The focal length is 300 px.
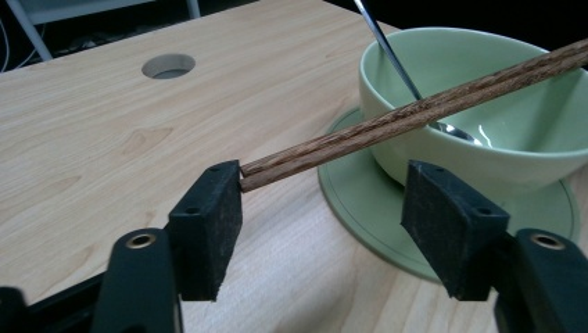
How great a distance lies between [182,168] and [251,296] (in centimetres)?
9.9

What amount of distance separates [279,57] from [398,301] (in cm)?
24.9

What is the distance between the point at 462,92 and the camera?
0.395 ft

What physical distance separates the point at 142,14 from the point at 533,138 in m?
2.06

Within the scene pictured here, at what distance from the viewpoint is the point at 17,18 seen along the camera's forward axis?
48.05 inches

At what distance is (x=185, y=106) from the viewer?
0.25 meters

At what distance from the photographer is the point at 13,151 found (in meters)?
0.21

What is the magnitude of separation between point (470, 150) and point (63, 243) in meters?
0.20

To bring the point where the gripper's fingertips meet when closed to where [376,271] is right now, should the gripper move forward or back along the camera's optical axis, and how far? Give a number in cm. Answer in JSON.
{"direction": "forward", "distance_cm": 4.1}

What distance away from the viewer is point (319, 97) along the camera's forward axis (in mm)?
260

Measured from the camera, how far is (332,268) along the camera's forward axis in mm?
155

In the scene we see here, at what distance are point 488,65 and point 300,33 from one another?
0.698 feet

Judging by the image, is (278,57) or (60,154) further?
(278,57)

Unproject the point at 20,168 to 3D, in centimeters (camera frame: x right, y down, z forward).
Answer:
(-18.1, 0.1, 19.7)

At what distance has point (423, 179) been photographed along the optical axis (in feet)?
0.29

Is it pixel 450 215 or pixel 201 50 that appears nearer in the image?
pixel 450 215

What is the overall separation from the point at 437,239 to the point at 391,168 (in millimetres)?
88

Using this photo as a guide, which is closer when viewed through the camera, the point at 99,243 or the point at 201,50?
the point at 99,243

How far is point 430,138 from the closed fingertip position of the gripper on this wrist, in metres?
0.05

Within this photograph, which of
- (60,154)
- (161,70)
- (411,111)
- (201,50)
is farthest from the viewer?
(201,50)

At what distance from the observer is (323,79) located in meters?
0.28

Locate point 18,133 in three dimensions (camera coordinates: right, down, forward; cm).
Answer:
(-20.3, -2.4, 22.0)

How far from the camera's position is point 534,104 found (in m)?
0.18

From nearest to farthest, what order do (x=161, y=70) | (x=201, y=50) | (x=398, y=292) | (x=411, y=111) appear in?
1. (x=411, y=111)
2. (x=398, y=292)
3. (x=161, y=70)
4. (x=201, y=50)

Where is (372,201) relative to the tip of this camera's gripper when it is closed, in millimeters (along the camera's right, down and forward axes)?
(37, 13, 65)

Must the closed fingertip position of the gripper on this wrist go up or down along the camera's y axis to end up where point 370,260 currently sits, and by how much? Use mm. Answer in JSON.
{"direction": "down", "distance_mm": 42}

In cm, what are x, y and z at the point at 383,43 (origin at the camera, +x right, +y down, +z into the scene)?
(5.3, -7.4, 18.0)
